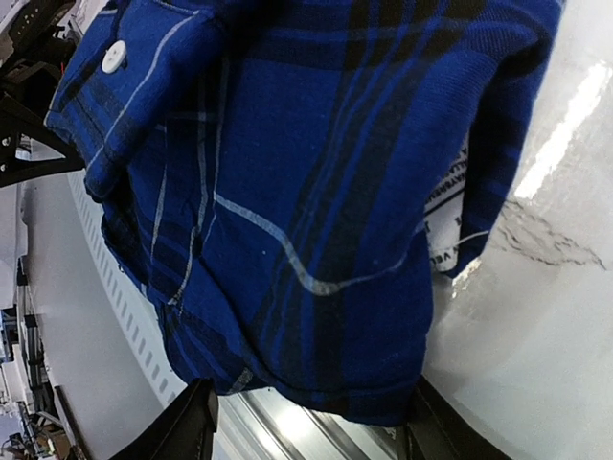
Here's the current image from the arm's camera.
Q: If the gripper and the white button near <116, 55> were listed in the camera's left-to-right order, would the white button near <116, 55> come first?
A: yes
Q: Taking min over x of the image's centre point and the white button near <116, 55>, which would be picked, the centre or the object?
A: the object
